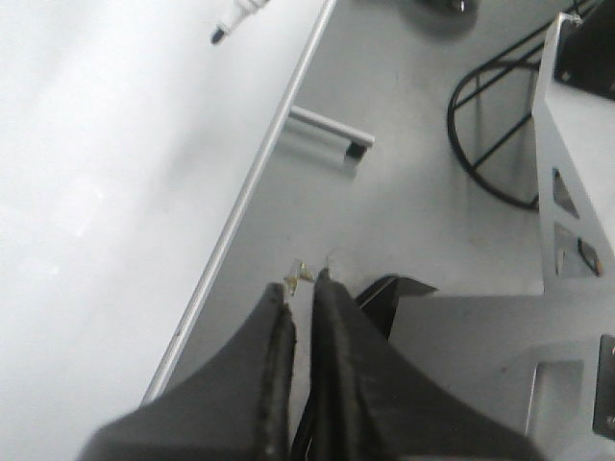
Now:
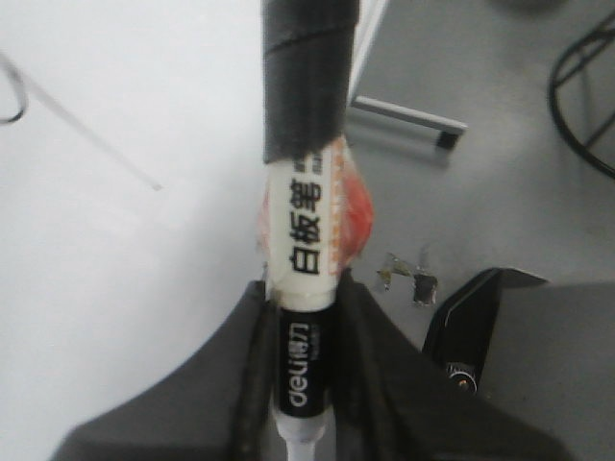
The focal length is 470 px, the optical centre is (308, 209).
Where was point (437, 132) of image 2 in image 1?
[348, 142]
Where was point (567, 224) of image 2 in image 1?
[455, 236]
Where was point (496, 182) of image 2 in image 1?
[397, 194]
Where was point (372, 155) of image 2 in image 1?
[284, 158]
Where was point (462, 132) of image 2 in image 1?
[369, 144]
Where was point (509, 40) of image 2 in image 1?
[416, 61]
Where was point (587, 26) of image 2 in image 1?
[484, 56]
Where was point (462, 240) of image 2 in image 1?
[364, 247]
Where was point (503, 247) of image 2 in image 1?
[399, 255]
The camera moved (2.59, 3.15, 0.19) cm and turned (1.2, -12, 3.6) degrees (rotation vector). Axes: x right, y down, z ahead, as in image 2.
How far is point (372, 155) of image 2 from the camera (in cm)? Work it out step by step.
Same point in image 1: (284, 158)
Lens distortion: small
With the camera's turn undone = (284, 158) rotated by (-1.2, 12, -3.6) degrees = (380, 166)
Disparity in y = 166 − 155 = 11 px
Pixels from centre = 166 − 209 = -43 px
Depth = (focal length × move down − pixels from centre × move ahead) / disparity = (470 × 3.15 − (-43) × 0.19) / 11 = (1480.5 − (-8.17)) / 11 = 1488.67 / 11 = 135.3 cm
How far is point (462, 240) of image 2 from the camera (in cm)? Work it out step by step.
Same point in image 1: (364, 247)
Lens distortion: small
With the camera's turn undone = (364, 247) rotated by (-1.2, 12, -3.6) degrees = (471, 252)
Disparity in y = 252 − 240 = 12 px
Pixels from centre = 252 − 209 = 43 px
Depth = (focal length × move down − pixels from centre × move ahead) / disparity = (470 × 3.15 − 43 × 0.19) / 12 = (1480.5 − 8.17) / 12 = 1472.33 / 12 = 122.7 cm
